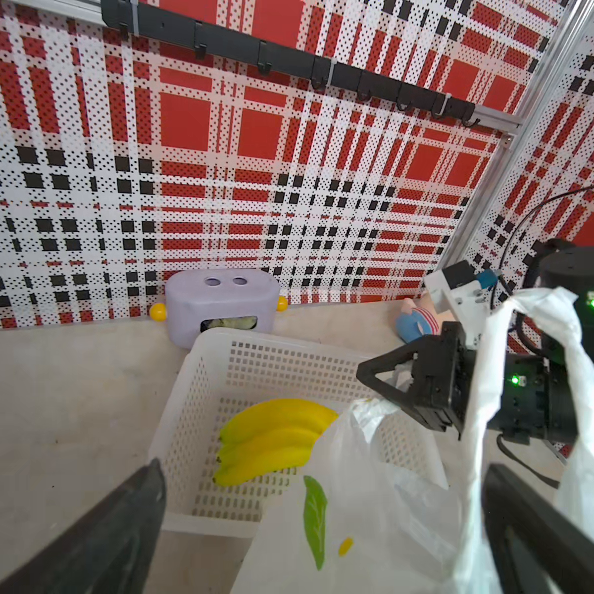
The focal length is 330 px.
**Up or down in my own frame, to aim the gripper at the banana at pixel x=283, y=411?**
Down.

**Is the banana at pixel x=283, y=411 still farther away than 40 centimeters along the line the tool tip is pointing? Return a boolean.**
False

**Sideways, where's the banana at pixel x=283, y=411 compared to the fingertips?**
Left 1.9 inches.

